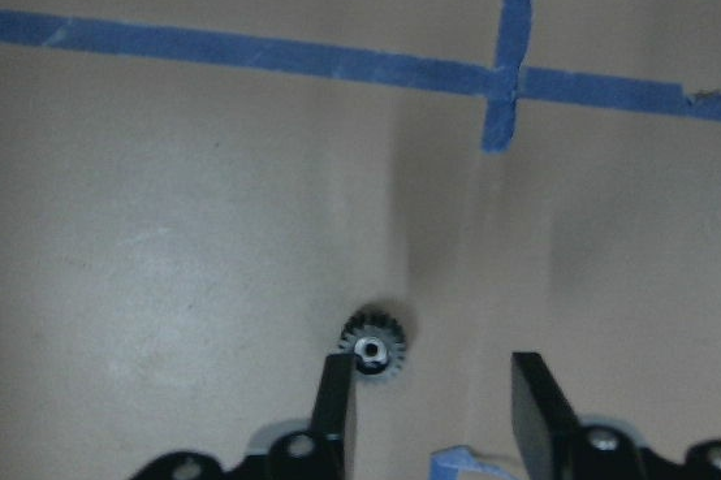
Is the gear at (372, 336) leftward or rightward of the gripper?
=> With the gripper as reference, the gear at (372, 336) sits to the left.
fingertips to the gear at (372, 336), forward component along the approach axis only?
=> Along the tool axis, the gear at (372, 336) sits beyond the tool tip by 3.6cm.
